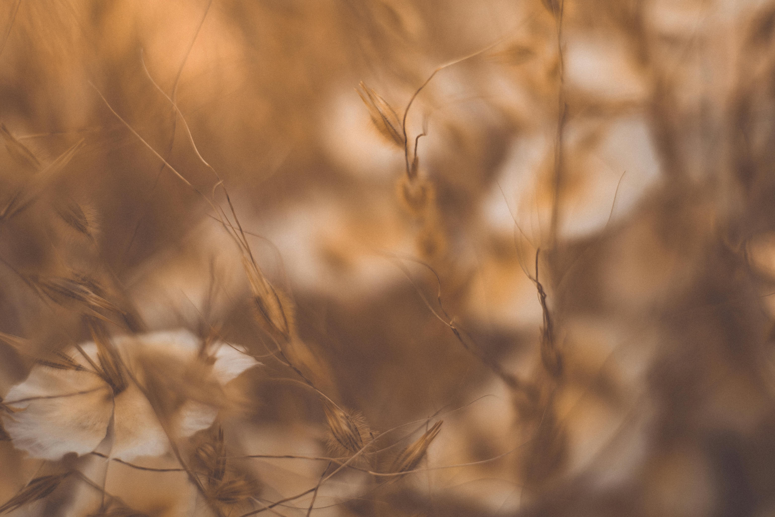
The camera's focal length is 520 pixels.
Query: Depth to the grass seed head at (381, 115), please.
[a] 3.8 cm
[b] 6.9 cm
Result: b
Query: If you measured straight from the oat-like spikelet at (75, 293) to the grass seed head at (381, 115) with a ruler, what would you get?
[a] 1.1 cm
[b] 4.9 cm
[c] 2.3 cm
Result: b
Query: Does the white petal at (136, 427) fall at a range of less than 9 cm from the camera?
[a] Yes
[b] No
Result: a
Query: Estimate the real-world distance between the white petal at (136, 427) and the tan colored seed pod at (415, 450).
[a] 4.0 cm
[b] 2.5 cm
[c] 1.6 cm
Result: a
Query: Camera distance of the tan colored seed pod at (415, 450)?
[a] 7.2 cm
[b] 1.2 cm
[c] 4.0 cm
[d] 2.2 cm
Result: a
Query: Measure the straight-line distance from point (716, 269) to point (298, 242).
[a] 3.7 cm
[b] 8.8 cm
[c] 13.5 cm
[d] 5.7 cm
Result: d
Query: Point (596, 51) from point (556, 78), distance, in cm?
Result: 0.6 cm
